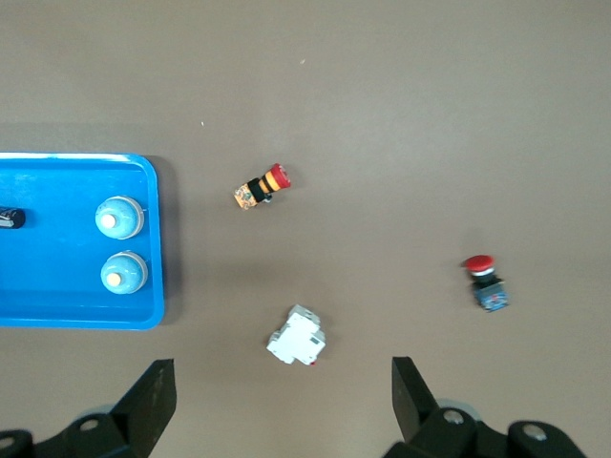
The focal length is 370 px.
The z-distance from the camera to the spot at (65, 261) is 573 millimetres.
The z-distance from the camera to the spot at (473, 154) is 526 millimetres.
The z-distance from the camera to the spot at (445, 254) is 553 millimetres.
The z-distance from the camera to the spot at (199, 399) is 610 millimetres.
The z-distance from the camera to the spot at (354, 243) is 555 millimetres.
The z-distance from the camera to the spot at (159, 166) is 545 millimetres.
